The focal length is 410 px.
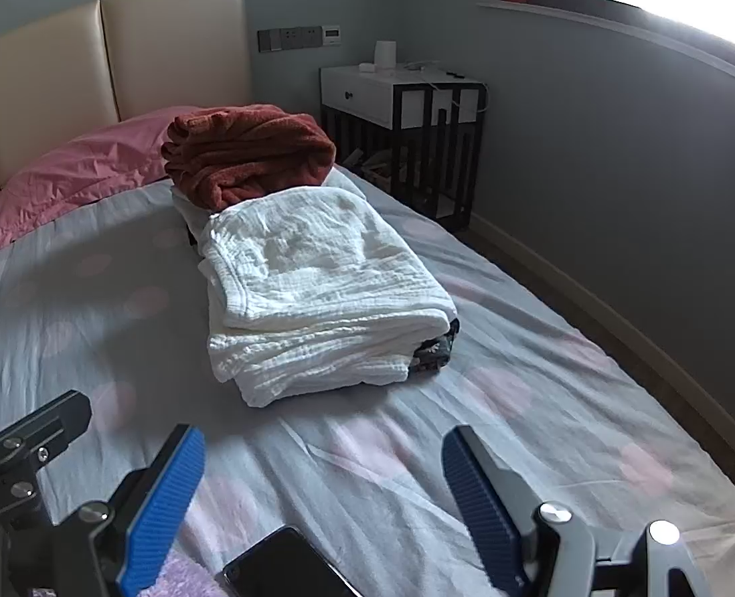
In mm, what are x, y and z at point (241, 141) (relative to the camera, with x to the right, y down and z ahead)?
(-173, -225, 537)

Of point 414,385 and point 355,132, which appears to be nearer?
point 414,385

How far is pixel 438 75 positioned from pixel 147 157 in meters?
0.991

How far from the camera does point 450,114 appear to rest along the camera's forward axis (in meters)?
1.262

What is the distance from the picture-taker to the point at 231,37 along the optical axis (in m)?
1.096

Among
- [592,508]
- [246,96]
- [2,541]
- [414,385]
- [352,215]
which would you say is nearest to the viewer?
[2,541]

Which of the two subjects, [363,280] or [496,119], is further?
[496,119]

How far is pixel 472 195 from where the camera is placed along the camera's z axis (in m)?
1.534

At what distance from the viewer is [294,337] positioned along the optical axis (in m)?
0.374

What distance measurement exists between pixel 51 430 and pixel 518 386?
0.413m

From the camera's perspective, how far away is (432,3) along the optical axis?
1273 mm

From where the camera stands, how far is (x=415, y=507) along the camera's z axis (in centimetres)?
31.1

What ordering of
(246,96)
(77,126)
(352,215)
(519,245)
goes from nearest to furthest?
(352,215) → (77,126) → (246,96) → (519,245)

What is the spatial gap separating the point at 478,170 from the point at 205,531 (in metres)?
1.474

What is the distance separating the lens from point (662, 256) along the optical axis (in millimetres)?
962

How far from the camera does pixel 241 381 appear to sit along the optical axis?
358mm

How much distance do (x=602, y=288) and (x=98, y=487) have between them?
1.374 meters

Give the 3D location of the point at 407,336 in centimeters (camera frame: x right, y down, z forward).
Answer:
(4.0, 3.7, 40.6)

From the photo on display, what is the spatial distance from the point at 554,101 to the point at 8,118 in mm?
1670

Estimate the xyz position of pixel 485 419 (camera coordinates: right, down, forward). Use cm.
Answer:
(11.8, 11.6, 38.2)

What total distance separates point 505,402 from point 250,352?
0.257 meters

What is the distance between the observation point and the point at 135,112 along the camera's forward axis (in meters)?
1.063

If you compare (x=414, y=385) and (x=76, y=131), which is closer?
(x=414, y=385)
